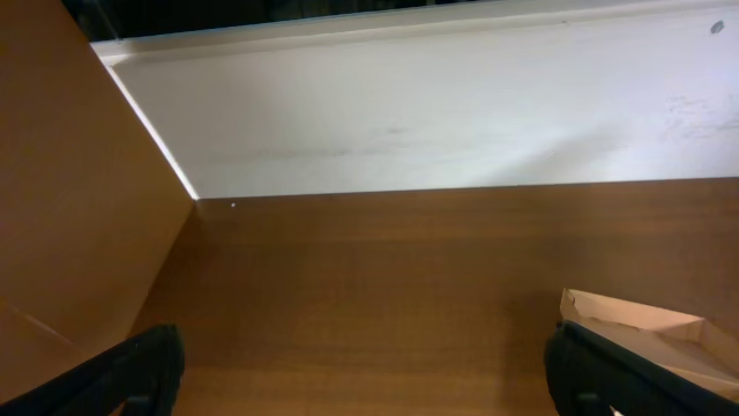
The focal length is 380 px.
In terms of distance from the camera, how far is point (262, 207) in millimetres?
912

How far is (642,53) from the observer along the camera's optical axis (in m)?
0.637

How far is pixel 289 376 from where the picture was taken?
0.621m

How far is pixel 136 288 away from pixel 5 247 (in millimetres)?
261

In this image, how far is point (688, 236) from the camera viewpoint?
0.721 meters

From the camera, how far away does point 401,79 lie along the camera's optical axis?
697mm

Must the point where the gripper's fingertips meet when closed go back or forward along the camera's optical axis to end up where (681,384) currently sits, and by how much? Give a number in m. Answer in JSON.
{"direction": "back", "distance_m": 0.034}

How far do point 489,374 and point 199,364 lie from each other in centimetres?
49.1

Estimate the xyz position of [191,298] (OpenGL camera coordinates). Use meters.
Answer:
(-0.364, -0.182, -0.752)

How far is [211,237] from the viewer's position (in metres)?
0.864

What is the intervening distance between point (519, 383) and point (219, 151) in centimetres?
74.7

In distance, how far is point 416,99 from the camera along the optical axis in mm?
728

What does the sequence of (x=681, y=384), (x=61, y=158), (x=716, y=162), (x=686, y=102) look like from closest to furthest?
1. (x=681, y=384)
2. (x=61, y=158)
3. (x=686, y=102)
4. (x=716, y=162)

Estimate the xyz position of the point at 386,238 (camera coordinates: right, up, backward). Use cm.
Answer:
(3.1, -6.4, -80.3)

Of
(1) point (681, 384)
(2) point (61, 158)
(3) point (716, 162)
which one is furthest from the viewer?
(3) point (716, 162)

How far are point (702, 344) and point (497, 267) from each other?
1.061ft

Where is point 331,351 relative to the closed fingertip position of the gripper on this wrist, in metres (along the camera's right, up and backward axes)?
(-0.067, -0.212, -0.546)

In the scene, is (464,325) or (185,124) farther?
(185,124)

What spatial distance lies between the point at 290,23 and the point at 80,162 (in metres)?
0.428

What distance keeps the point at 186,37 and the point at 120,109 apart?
0.666 ft

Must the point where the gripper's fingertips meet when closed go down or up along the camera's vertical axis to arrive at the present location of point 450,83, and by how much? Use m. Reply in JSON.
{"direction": "up", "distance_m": 0.266}

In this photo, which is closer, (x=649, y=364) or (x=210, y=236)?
(x=649, y=364)

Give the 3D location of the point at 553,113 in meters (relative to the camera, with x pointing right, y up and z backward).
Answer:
(0.356, 0.185, -0.730)

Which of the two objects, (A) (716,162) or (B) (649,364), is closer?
(B) (649,364)

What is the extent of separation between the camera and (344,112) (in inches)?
29.74

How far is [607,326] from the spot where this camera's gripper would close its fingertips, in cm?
59.5

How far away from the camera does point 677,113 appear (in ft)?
2.345
